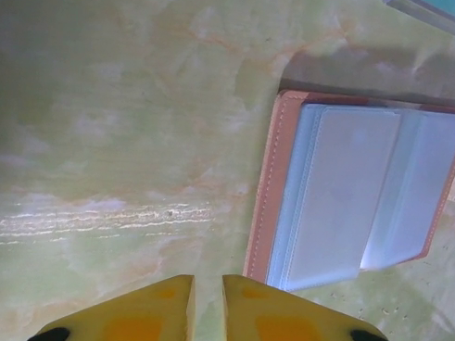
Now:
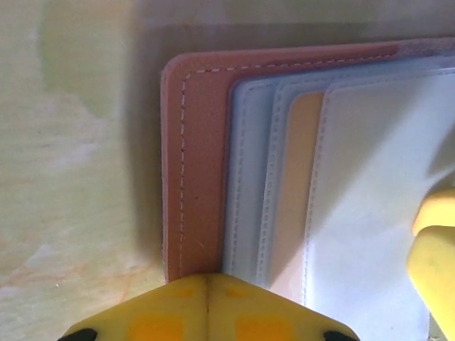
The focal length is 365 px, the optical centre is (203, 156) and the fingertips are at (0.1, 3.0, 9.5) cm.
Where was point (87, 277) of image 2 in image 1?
[221, 192]
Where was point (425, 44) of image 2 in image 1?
[382, 102]
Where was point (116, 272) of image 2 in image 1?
[233, 193]
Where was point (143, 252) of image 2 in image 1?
[247, 185]
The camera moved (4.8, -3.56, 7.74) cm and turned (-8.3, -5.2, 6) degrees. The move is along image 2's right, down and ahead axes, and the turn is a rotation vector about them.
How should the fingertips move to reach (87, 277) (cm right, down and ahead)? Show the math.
Same point in image 1: (221, 192)
Lens distortion: small
With the camera's turn undone = (221, 192) rotated by (8.3, 5.2, -6) degrees = (255, 135)
Shift in x = 255 - 87 = 168 px
Pixels from centre = 255 - 203 = 52 px
Depth = (focal length * move right - pixels from centre * move ahead) / shift = (365 * 4.8 - 52 * 7.74) / 168 = (1752 - 402.48) / 168 = 1349.52 / 168 = 8.0 cm
Right of the camera = (x - centre x) * depth / focal length = (87 - 203) * 8.0 / 365 = -2.5 cm
Down from the camera = (y - centre y) * depth / focal length = (277 - 156) * 8.0 / 365 = 2.7 cm
From the fingertips = (right, down, depth) - fingertips = (-2.5, 2.7, 8.0) - (0.1, 3.0, 9.5) = (-2.6, -0.3, -1.5) cm
Would the fingertips close on that exact spot? maybe
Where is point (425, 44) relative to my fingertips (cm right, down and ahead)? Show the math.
Same point in image 1: (382, 102)
Lens distortion: small
With the camera's turn undone = (382, 102) rotated by (8.3, 5.2, -6) degrees = (423, 20)
Shift in y = 20 - 44 = -24 px
Pixels from centre = 20 - 156 = -136 px
Depth = (focal length * move down - pixels from centre * move ahead) / shift = (365 * (-3.56) - (-136) * 7.74) / (-24) = (-1299.4 - (-1052.64)) / (-24) = -246.76 / (-24) = 10.3 cm
Right of the camera = (x - centre x) * depth / focal length = (425 - 203) * 10.3 / 365 = 6.3 cm
Down from the camera = (y - centre y) * depth / focal length = (44 - 156) * 10.3 / 365 = -3.2 cm
From the fingertips = (right, down, depth) - fingertips = (6.3, -3.2, 10.3) - (0.1, 3.0, 9.5) = (6.2, -6.2, 0.8) cm
Would the fingertips close on that exact spot? no
